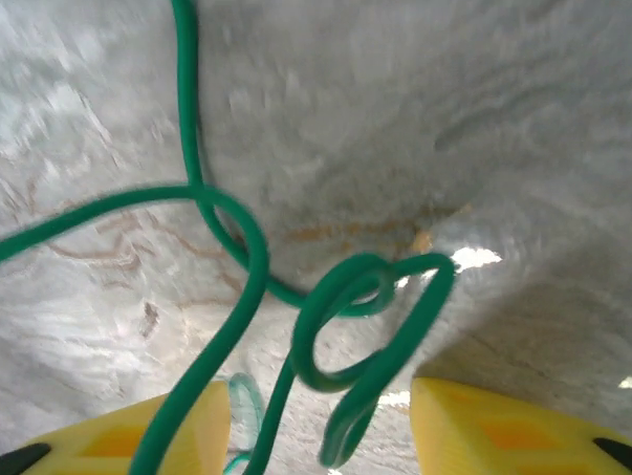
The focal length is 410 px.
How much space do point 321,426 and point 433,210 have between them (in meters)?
0.085

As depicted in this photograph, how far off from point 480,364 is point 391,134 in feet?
0.160

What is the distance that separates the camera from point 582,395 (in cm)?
7.3

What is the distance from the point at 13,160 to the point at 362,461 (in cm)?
13.9

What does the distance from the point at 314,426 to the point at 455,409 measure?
0.063 metres

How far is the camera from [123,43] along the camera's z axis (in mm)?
79

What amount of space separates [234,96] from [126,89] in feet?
0.091

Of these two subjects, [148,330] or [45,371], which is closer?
[148,330]

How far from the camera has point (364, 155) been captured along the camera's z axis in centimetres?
6.8

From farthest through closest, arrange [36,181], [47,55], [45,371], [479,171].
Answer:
1. [45,371]
2. [36,181]
3. [47,55]
4. [479,171]

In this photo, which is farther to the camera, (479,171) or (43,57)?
(43,57)

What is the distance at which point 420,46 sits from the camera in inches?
2.17

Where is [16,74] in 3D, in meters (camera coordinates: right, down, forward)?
(-0.073, -0.040, 0.099)

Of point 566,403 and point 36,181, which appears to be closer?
point 566,403

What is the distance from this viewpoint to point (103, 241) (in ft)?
0.406

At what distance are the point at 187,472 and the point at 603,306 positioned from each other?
0.071 m

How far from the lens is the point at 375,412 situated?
106 mm

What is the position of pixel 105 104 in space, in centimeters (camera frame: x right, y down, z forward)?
(-4.6, -2.9, 9.0)

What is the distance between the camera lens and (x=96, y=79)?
3.43 inches

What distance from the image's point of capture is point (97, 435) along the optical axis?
0.221ft

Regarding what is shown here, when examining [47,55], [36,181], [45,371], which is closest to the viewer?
[47,55]

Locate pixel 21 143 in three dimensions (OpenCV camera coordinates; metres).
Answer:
(-0.083, -0.027, 0.115)

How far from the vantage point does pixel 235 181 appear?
84mm
